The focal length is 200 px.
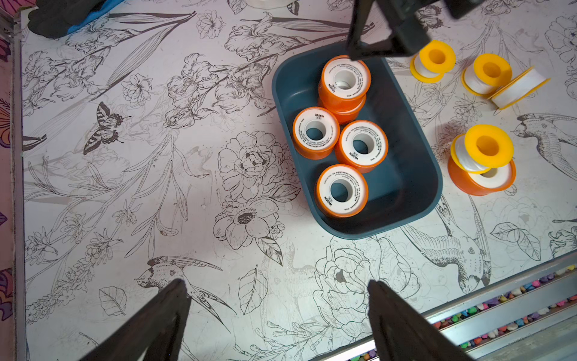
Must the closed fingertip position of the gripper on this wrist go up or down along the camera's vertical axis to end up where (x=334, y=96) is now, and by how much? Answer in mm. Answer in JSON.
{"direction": "up", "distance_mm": 157}

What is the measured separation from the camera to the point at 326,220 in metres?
0.295

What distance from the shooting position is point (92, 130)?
1.142 ft

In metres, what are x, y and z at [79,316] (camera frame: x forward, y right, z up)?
(0.278, -0.274, -0.180)

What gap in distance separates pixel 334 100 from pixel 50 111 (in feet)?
1.613

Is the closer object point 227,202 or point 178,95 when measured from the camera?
point 227,202

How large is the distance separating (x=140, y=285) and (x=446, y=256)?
1.411 feet

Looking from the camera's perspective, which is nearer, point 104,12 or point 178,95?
point 178,95

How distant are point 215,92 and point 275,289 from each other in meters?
0.312

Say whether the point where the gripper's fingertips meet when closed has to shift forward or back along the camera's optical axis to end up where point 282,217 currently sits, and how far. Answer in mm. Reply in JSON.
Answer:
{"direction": "forward", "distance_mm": 206}

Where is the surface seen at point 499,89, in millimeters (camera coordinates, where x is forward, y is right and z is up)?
(320, 349, 129)

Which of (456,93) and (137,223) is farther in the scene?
(456,93)

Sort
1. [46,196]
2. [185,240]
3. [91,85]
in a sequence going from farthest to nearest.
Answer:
[91,85] > [46,196] > [185,240]

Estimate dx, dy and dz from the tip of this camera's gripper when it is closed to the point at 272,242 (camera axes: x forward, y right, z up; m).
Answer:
(0.198, -0.010, -0.039)

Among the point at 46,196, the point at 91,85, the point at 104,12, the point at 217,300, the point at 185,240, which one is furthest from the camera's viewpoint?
the point at 104,12

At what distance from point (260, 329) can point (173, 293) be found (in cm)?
23.4

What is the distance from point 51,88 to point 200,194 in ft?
1.157

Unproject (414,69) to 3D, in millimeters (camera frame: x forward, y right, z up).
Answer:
(351, 236, 174)

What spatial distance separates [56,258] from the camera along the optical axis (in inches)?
11.72

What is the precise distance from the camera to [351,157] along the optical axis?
0.955 feet

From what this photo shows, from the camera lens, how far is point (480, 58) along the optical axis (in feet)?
1.058

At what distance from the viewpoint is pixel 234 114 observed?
1.134 feet

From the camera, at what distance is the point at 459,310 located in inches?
10.35

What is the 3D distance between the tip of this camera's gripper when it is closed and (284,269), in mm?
202

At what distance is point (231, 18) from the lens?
0.397 meters

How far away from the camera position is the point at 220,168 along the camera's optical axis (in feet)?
1.061

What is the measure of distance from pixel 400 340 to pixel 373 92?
0.315 metres
